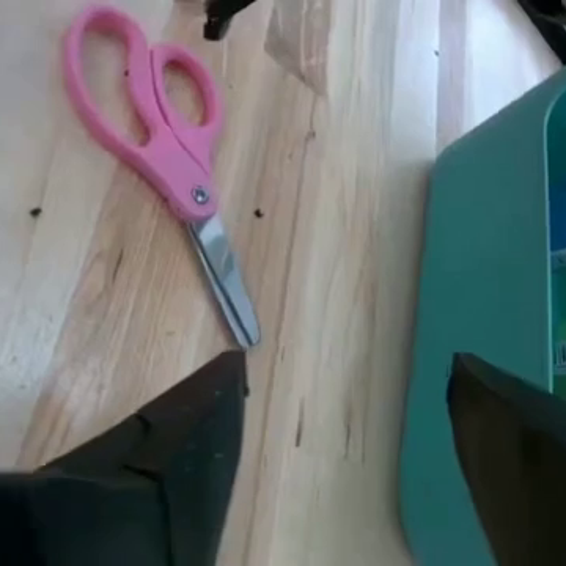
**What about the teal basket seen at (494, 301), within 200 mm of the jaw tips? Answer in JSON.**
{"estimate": true}

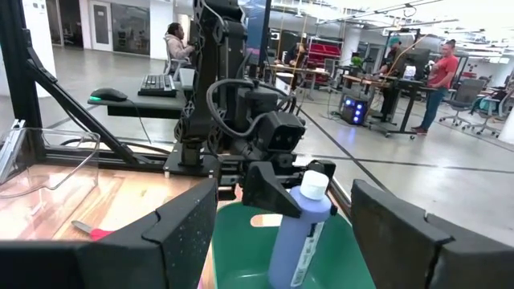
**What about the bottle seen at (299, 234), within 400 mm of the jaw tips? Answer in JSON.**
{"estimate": true}

